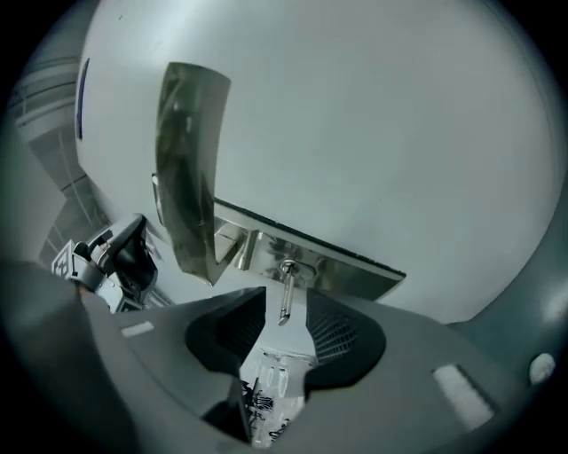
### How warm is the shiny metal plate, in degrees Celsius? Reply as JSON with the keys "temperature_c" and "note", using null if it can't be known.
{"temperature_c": null, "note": "The photo can't show how warm the plate is."}

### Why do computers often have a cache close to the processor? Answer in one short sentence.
It keeps often-used data nearby so the processor can get it faster than from main memory.

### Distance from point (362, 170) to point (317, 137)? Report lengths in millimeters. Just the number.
41

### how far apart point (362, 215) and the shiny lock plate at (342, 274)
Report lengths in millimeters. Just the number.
73

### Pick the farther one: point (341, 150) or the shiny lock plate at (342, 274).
shiny lock plate at (342, 274)

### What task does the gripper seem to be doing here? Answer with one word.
Unlocking

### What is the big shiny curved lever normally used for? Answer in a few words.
Opening a door

